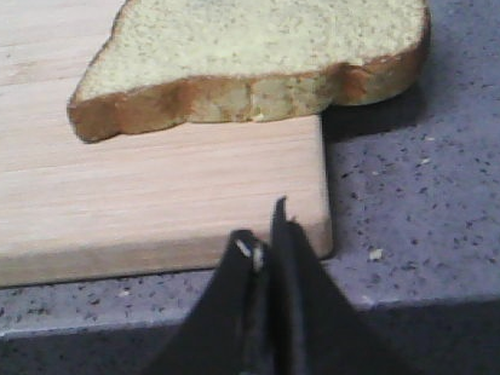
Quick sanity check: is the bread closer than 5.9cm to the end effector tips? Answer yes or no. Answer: no
